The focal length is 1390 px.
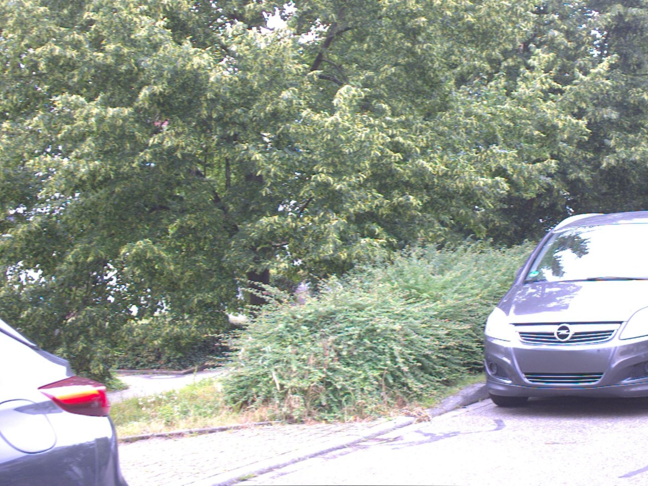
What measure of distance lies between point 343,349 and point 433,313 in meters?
1.21

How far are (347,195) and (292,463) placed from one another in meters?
5.54

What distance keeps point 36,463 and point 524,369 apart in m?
7.42

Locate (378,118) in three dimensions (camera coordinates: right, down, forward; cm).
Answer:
(61, -139, 1564)

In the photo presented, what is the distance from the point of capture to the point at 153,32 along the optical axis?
48.0 feet

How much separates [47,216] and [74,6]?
2358mm

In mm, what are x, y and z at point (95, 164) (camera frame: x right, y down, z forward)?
(-2349, -804, 14262)

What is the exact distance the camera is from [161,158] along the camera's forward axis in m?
14.3

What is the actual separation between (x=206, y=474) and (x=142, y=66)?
6.33 metres

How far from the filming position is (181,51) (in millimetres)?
13745

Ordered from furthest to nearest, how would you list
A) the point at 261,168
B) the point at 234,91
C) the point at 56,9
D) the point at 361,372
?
the point at 261,168 > the point at 56,9 > the point at 234,91 > the point at 361,372

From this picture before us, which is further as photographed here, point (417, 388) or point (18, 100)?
point (18, 100)

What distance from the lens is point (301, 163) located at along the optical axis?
14.4m

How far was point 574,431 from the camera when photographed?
1034 centimetres

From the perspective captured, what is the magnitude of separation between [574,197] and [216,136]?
32.3 ft

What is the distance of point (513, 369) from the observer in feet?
36.8

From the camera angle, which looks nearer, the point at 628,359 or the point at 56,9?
the point at 628,359

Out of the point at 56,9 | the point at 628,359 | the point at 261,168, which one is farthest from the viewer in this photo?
the point at 261,168

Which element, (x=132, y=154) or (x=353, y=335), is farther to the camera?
(x=132, y=154)

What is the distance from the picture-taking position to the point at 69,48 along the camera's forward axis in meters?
14.7

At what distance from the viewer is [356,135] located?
14133mm

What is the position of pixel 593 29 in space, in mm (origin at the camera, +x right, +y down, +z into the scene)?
(4602, -3608, 23616)

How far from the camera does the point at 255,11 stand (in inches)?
590
